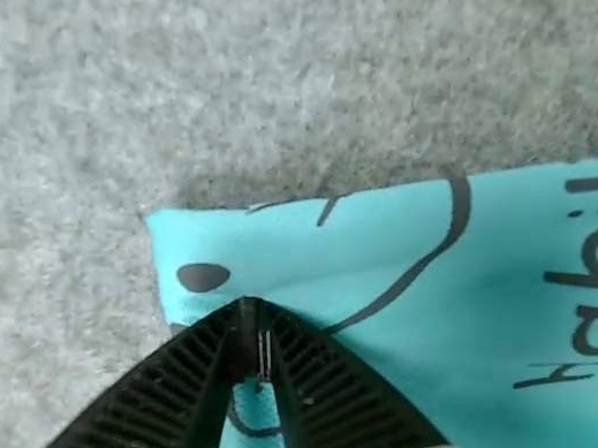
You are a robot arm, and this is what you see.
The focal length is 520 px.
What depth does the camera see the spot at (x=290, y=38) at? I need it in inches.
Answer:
4.1 in
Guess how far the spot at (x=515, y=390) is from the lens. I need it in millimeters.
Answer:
130 mm
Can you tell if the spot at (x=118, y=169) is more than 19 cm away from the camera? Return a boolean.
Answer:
false
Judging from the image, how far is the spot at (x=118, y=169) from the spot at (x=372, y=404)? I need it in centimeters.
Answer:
6.9 cm
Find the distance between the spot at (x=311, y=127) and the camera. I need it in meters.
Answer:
0.110 m
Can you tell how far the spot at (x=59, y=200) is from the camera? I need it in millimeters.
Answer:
111 mm
